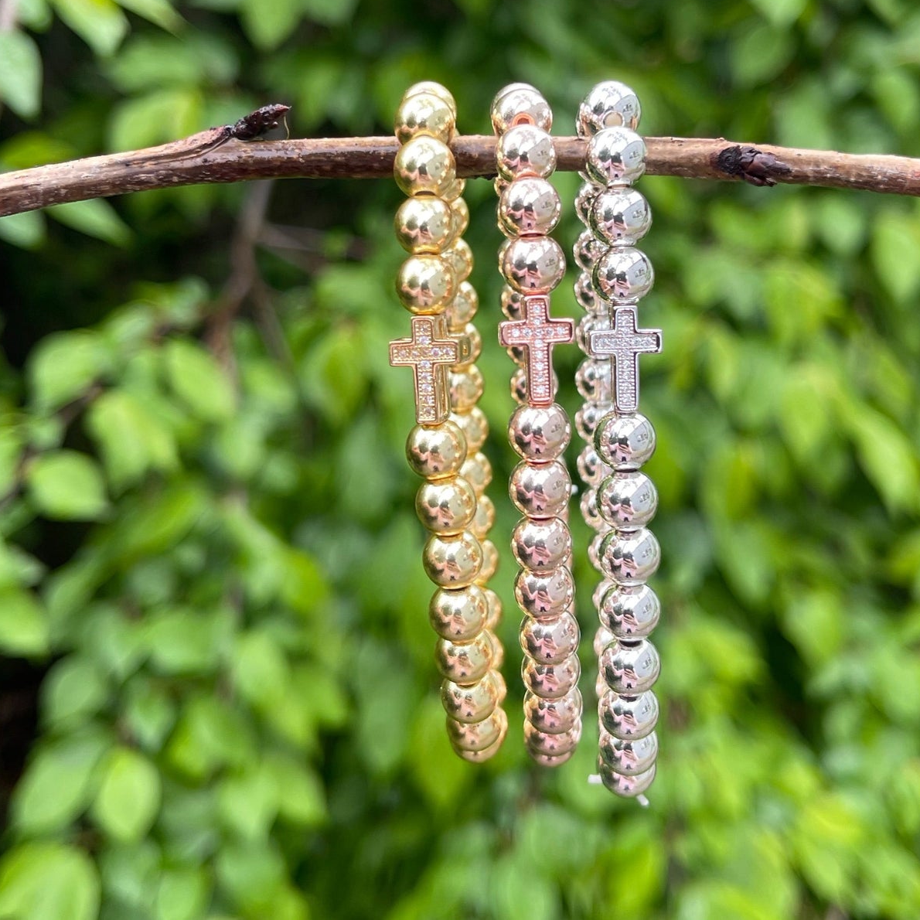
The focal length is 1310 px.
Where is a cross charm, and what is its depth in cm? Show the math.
Pixel: (537, 345)
Edge pixels: (535, 295), (540, 407)
Apparent span = sqrt((540 - 535)^2 + (407 - 295)^2) = 112 px
Real span: about 1.1 cm
Distance = focal length * real span / apparent span = 1310 * 1.1 / 112 = 12.9 cm
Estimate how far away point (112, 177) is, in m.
0.132
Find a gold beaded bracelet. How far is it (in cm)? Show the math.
Pixel: (445, 423)
Edge pixels: (423, 82), (479, 758)
Apparent span = sqrt((479 - 423)^2 + (758 - 82)^2) = 678 px
Real span: about 6.6 cm
Distance = focal length * real span / apparent span = 1310 * 6.6 / 678 = 12.8 cm
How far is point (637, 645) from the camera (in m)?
0.130
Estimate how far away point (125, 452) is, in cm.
17.7
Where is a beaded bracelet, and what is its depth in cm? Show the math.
Pixel: (621, 434)
Edge pixels: (610, 82), (632, 792)
Apparent span = sqrt((632 - 610)^2 + (792 - 82)^2) = 710 px
Real span: about 6.9 cm
Distance = focal length * real span / apparent span = 1310 * 6.9 / 710 = 12.7 cm
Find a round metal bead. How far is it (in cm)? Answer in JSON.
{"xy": [533, 264], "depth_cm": 12.3}
